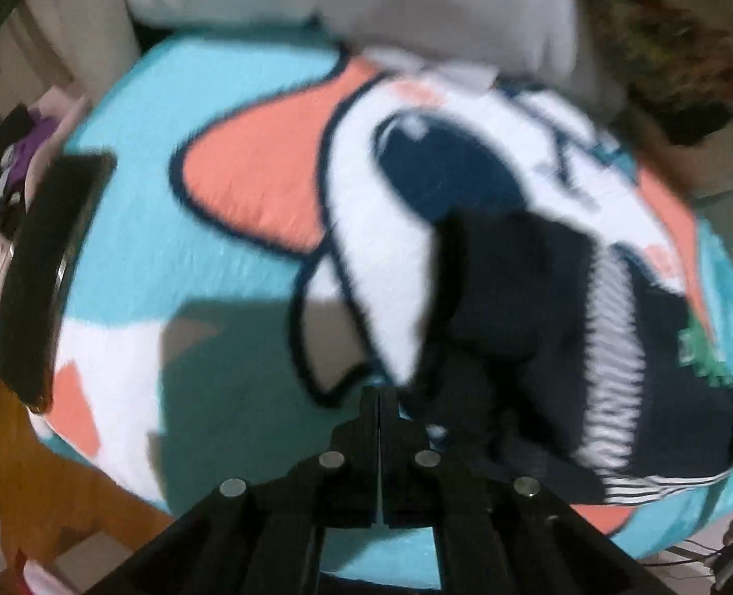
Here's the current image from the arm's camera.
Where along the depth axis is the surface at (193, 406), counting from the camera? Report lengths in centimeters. The surface at (193, 406) sits 11.9 centimeters from the camera.
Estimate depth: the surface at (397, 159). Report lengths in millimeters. Along the camera's viewing axis, the surface at (397, 159) is 160 millimeters out.
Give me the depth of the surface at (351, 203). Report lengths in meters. The surface at (351, 203) is at a depth of 0.148 meters.
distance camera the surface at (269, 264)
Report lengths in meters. The surface at (269, 264) is at a depth of 0.135 meters.
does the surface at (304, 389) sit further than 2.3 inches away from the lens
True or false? True.
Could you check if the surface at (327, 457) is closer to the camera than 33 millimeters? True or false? False.
